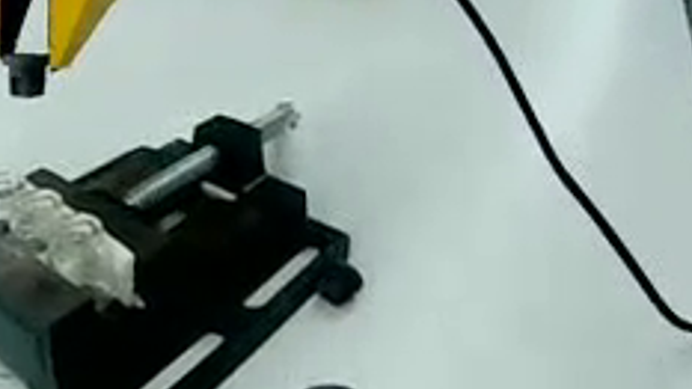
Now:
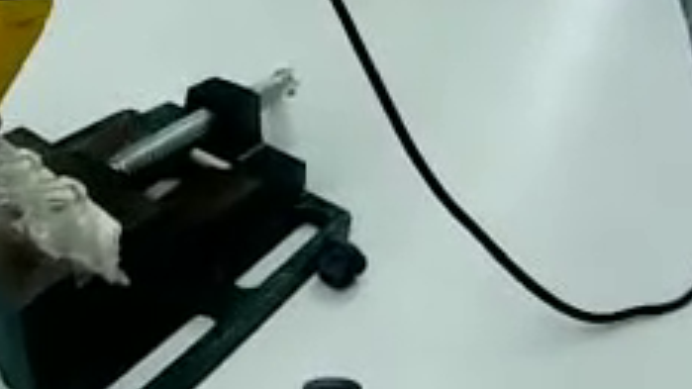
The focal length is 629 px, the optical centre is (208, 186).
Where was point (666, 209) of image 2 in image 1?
[666, 216]
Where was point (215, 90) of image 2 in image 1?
[220, 127]
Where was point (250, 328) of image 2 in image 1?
[256, 343]
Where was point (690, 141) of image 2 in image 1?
[690, 149]
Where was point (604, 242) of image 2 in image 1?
[598, 251]
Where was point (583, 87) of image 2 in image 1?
[583, 101]
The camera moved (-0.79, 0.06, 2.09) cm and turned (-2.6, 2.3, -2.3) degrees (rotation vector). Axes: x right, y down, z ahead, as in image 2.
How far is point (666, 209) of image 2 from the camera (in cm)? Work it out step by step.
Match in image 1: (666, 216)
Lens distortion: too large to triangulate
Estimated depth ≈ 30.1 cm
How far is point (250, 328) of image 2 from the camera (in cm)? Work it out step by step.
Match in image 1: (256, 343)
Lens distortion: small
With the camera's turn undone = (256, 343) rotated by (2.6, -2.3, 2.3) degrees = (225, 314)
Shift in x = 225 - 250 = -25 px
Pixels from centre = 225 - 208 = 17 px
Depth = (focal length × move right - pixels from centre × move ahead) / shift = (629 × (-0.79) - 17 × 2.09) / (-25) = (-496.91 - 35.53) / (-25) = -532.44 / (-25) = 21.3 cm
